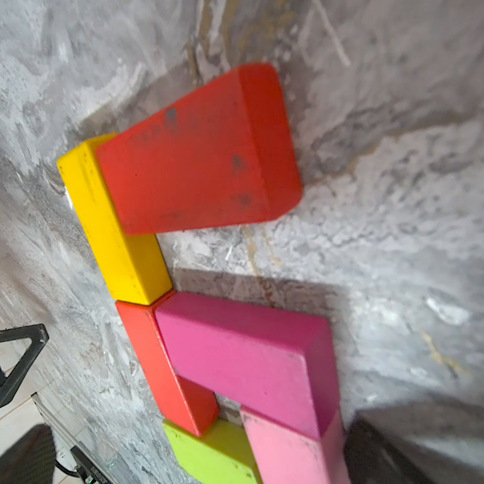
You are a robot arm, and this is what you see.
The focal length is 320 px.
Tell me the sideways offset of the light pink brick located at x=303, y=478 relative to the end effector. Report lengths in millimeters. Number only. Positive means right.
31
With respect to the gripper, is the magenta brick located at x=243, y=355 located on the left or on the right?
right
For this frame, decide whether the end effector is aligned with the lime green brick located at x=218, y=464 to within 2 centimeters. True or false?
False
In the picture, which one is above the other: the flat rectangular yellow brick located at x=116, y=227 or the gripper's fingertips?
The flat rectangular yellow brick located at x=116, y=227
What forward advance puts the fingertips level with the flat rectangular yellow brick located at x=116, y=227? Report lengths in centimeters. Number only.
5
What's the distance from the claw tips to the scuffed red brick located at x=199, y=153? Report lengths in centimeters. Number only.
8
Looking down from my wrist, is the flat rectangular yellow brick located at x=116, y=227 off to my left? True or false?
True
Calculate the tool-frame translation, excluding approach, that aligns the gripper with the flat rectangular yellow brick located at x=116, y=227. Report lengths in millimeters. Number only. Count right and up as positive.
(-32, 47)
